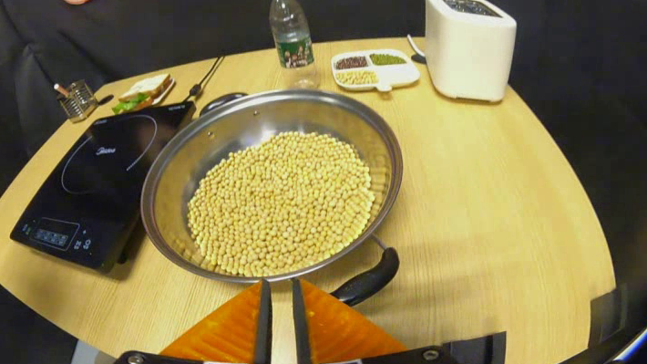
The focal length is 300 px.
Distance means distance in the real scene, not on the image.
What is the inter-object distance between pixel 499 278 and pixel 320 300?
183 millimetres

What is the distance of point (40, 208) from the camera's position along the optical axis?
11.26 inches

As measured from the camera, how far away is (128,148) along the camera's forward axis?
357mm

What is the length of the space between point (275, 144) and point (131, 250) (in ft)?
0.720

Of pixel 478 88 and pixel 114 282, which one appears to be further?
pixel 478 88

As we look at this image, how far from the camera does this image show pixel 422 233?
264mm

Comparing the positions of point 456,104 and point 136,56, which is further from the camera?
point 136,56

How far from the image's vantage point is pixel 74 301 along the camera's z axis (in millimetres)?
227

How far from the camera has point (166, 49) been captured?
0.762 m

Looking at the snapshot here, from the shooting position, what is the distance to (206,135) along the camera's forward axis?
1.095 ft

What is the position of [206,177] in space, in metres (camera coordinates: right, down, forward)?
(-0.131, -0.005, 0.320)

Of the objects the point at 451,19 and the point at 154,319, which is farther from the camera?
the point at 451,19

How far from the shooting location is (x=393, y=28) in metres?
0.704

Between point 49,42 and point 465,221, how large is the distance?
4.027 feet

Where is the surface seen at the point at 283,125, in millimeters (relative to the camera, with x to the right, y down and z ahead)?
(-48, -78, 361)

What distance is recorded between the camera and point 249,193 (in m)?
0.299

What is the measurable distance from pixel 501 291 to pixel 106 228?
1.267ft
